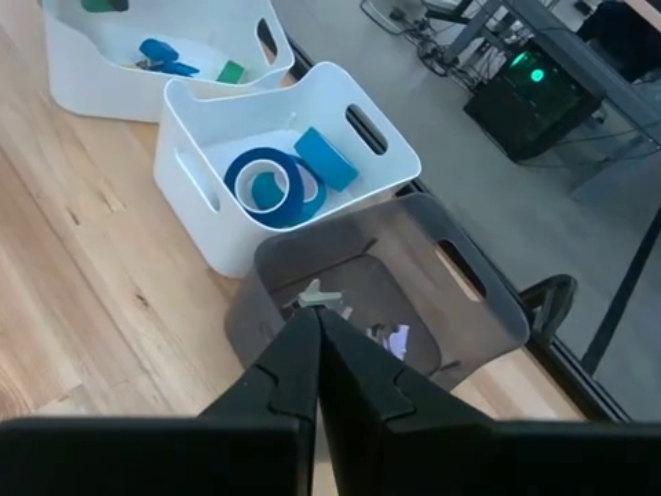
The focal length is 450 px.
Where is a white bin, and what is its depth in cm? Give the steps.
Pixel: (101, 88)
Endpoints: (48, 60), (292, 60)
Apparent size = 292 − 48 = 244 px
Physical size ≈ 19.6 cm
Depth = focal length × physical size ÷ apparent size = 450 × 19.6 ÷ 244 = 36.1 cm
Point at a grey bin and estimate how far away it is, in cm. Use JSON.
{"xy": [391, 254], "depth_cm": 40.9}
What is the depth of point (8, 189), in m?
0.307
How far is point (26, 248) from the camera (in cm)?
29.1
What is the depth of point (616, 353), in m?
2.007
